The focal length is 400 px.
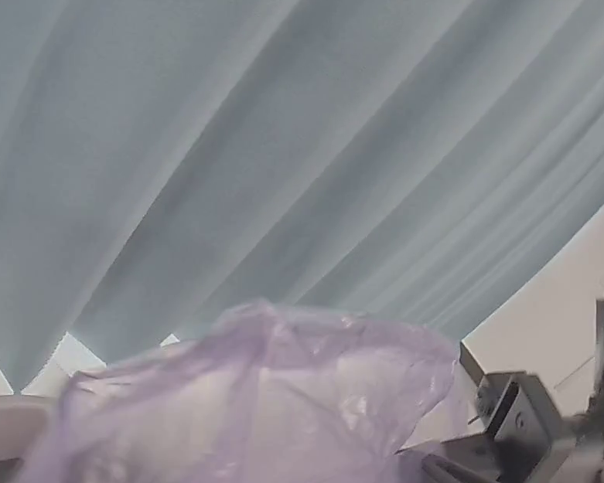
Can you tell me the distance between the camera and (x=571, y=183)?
123.6cm

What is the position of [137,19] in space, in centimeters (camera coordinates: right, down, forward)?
(-10.8, -15.9, 24.5)

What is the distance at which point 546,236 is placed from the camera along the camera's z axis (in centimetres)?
156.3

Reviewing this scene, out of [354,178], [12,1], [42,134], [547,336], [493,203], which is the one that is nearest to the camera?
[12,1]

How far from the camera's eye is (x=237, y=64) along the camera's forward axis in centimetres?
28.6

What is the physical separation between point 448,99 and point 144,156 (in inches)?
16.90

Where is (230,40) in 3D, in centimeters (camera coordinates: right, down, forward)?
(-4.5, -14.3, 26.6)

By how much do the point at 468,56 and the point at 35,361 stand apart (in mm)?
674

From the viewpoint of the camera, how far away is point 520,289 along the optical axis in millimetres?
2210

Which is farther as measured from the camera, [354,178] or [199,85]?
[354,178]

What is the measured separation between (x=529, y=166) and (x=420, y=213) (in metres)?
0.38

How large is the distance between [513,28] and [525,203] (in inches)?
26.59

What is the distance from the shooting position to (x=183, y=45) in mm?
257

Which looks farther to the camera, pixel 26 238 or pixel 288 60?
pixel 288 60

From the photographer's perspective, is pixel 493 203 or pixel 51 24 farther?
pixel 493 203

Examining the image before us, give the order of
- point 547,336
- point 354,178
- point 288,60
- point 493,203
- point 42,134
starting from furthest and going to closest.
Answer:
point 547,336 → point 493,203 → point 354,178 → point 288,60 → point 42,134

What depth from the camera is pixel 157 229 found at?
428 millimetres

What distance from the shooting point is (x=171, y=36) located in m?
0.25

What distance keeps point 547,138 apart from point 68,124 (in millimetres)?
935

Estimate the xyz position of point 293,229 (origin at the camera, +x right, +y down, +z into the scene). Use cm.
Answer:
(-1.2, -1.7, 58.0)

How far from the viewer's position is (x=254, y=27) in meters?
0.27

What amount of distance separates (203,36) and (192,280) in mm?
285

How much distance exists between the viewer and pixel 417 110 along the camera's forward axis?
538 mm
